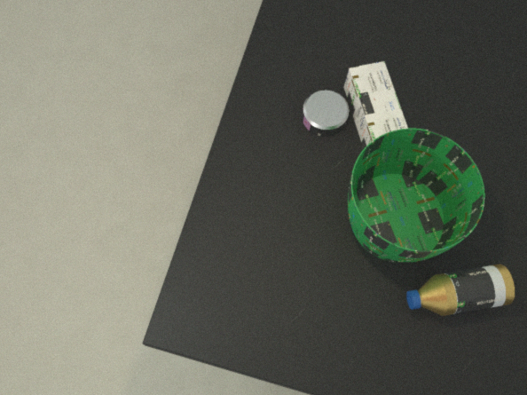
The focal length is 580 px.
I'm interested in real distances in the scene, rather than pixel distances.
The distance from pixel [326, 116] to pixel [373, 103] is 87 mm.
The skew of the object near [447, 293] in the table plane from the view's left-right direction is 10 degrees.
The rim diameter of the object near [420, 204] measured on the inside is 206 mm.
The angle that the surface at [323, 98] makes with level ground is 0 degrees.
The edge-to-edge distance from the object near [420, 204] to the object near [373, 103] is 22 mm.
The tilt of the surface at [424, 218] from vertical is 90 degrees.
